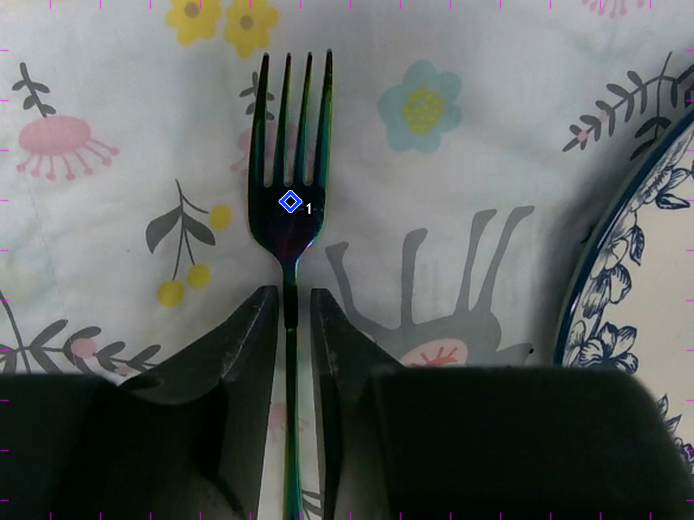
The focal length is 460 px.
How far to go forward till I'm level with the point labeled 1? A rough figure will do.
Around 1 cm.
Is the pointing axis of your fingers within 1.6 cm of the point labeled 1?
No.
